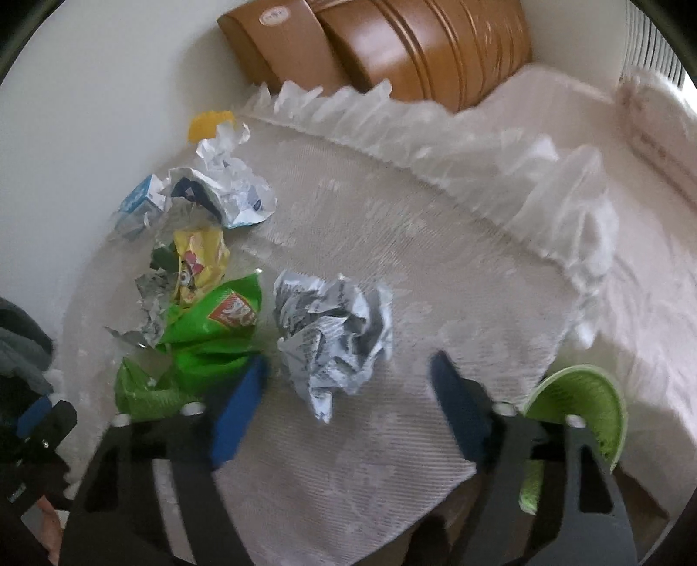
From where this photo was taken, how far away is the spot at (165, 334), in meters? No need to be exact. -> 0.13
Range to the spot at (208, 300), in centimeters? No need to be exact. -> 14
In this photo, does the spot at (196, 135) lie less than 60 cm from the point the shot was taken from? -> Yes
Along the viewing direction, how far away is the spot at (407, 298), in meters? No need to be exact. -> 0.15
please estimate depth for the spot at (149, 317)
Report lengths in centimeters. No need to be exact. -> 21
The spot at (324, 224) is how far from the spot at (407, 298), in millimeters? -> 83
